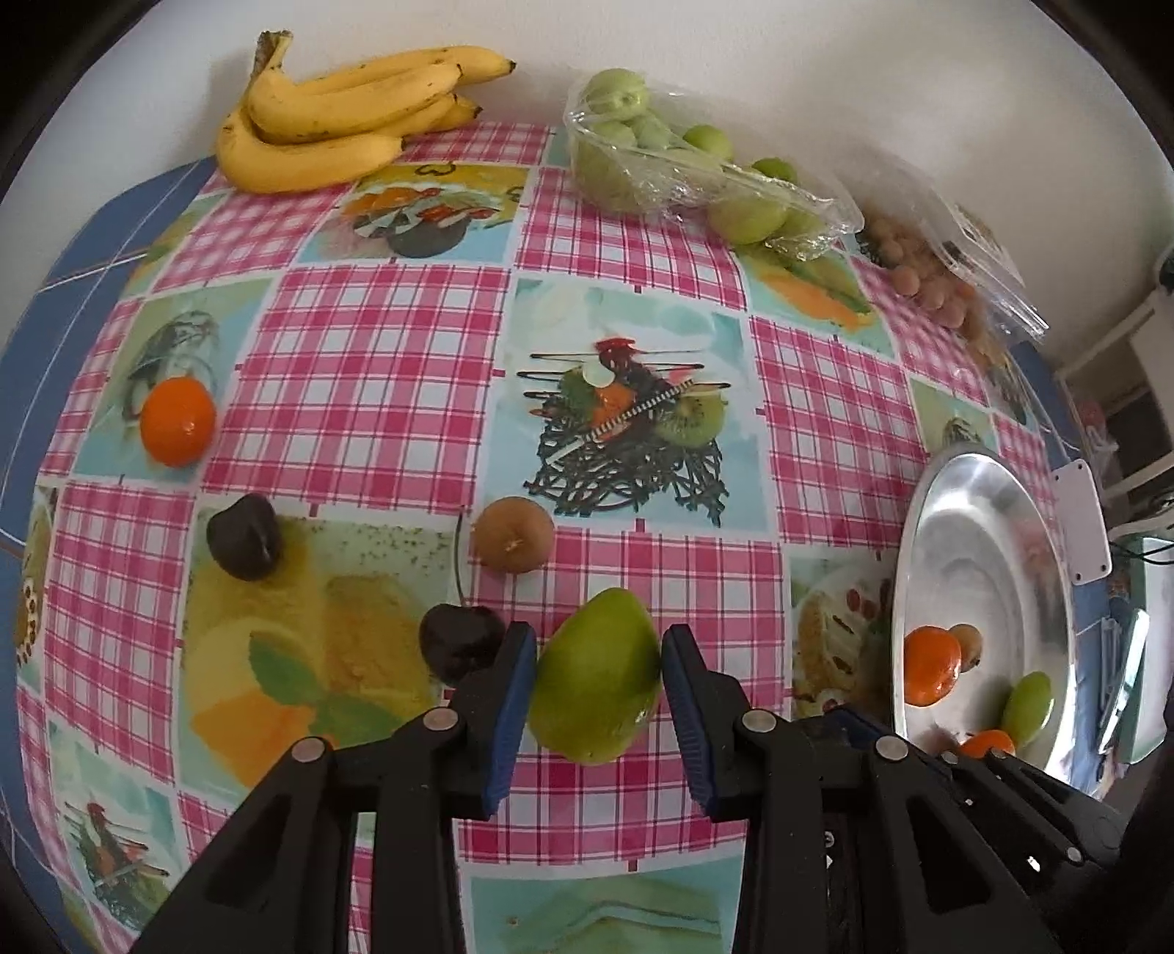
Q: Is it the fuzzy brown kiwi-like fruit at (511, 531) or the green pear-like fruit at (703, 137) that's farther from the camera? Answer in JSON.
A: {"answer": "green pear-like fruit"}
Q: With the gripper opened to 11 mm, will the fuzzy brown kiwi-like fruit at (511, 531) fit between the fingers? Answer in JSON.
A: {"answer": false}
Q: Tell me which of the smooth green fruit at (596, 684) and the kiwi at (695, 419) sits nearer to the lens. Answer in JSON.
A: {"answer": "smooth green fruit"}
Q: the kiwi at (695, 419) broader than 35 mm
Answer in JSON.
A: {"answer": false}
